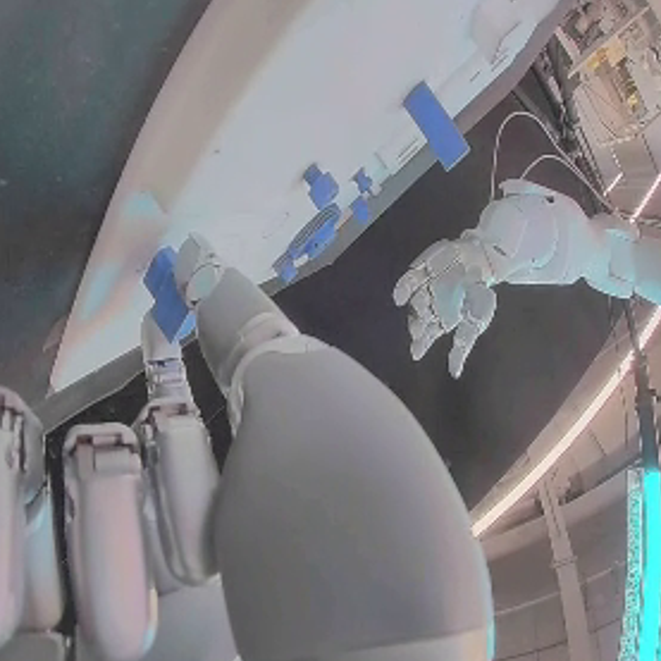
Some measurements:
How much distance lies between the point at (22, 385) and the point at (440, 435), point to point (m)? 1.335
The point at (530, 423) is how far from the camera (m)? 1.322
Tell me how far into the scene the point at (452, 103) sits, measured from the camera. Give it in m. 0.281
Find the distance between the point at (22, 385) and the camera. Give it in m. 0.098
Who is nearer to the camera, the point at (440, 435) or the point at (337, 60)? point at (337, 60)
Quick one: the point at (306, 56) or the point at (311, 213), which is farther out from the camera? point at (311, 213)
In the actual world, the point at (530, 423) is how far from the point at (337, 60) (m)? 1.580
